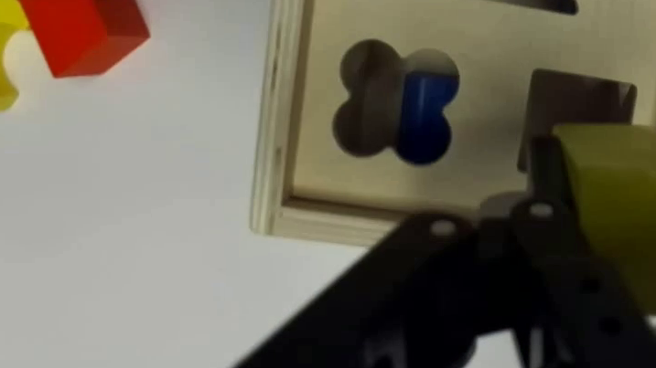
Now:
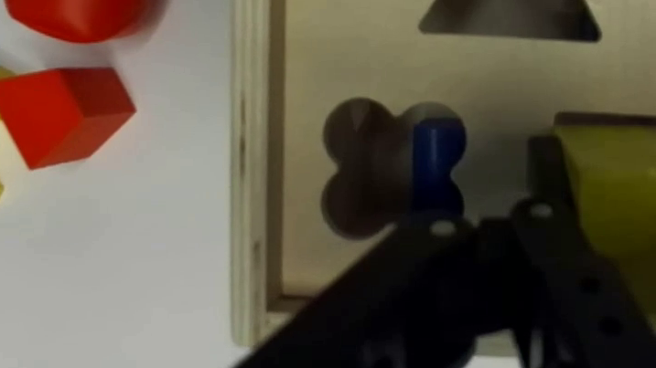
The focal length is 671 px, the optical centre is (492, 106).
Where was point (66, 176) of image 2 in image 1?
[79, 89]
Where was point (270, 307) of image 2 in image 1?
[283, 203]
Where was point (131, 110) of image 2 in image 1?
[145, 35]
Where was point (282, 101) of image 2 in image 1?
[309, 35]
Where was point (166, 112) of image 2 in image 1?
[177, 41]
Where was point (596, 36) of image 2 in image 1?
[573, 10]
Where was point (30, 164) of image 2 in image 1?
[54, 73]
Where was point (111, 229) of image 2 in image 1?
[116, 142]
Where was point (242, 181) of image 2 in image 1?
[272, 96]
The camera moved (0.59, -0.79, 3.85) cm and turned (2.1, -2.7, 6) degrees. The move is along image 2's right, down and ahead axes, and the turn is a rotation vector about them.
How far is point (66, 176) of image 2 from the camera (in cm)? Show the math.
Match in image 1: (79, 89)
Lens distortion: small
Without the rotation = (79, 89) rotated by (-2.1, 2.7, -6) degrees = (123, 154)
Shift in x = 123 − 66 = 57 px
Pixels from centre = 123 − 492 = -369 px
Depth = (focal length × move right − pixels from centre × move ahead) / shift = (671 × 0.59 − (-369) × 3.85) / 57 = (395.89 − (-1420.65)) / 57 = 1816.54 / 57 = 31.9 cm
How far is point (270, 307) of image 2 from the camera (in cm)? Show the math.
Match in image 1: (283, 203)
Lens distortion: small
Without the rotation = (283, 203) rotated by (-2.1, 2.7, -6) degrees = (328, 246)
Shift in y = 246 − 307 = -61 px
Pixels from centre = 246 − 106 = 140 px
Depth = (focal length × move down − pixels from centre × move ahead) / shift = (671 × (-0.79) − 140 × 3.85) / (-61) = (-530.09 − 539) / (-61) = -1069.09 / (-61) = 17.5 cm
